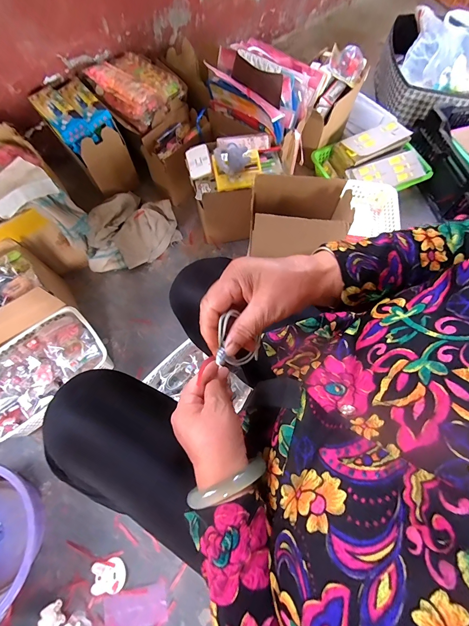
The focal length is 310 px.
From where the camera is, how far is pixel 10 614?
627 mm

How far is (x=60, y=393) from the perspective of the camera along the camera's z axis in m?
0.353

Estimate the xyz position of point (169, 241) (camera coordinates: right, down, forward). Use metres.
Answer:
(-0.202, -0.221, 0.954)

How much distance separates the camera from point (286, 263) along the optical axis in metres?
0.272

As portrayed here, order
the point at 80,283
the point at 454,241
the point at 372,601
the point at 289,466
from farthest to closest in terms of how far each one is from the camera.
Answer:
the point at 80,283 → the point at 454,241 → the point at 289,466 → the point at 372,601

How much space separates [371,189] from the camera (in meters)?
0.753

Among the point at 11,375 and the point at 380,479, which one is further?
the point at 11,375

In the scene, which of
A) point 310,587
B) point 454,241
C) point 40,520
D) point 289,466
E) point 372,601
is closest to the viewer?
point 372,601

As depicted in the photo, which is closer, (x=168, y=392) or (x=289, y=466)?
(x=289, y=466)

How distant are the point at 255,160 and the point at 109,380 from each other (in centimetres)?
62.4

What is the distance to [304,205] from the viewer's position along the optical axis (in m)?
0.683

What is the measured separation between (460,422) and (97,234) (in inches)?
36.20

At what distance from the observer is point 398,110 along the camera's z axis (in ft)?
3.464

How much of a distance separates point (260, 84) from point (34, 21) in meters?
0.615

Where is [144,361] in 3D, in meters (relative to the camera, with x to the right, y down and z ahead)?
(-0.239, 0.130, 0.824)

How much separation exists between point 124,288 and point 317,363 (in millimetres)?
735

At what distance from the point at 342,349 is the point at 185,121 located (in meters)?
0.965

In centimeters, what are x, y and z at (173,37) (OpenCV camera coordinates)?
(-21.0, -94.6, 106.2)

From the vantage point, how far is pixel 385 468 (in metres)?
0.178

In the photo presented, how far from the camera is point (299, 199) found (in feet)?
2.212

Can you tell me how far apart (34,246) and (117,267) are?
0.218m

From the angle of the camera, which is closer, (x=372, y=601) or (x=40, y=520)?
(x=372, y=601)

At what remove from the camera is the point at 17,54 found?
0.816m
